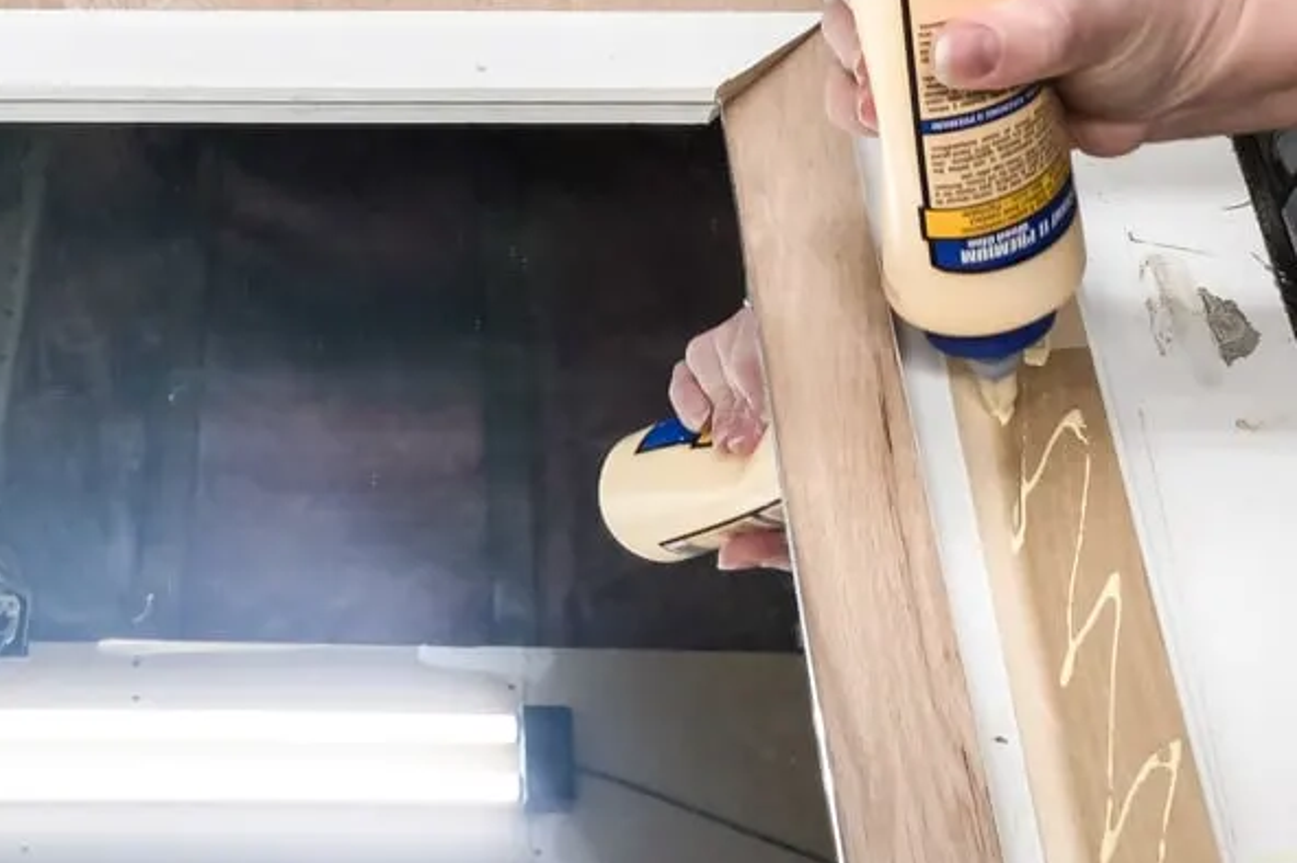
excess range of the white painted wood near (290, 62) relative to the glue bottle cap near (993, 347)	11.0 cm
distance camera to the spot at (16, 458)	84.1 cm
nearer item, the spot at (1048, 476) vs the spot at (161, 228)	the spot at (1048, 476)
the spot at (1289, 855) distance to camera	67.7 cm
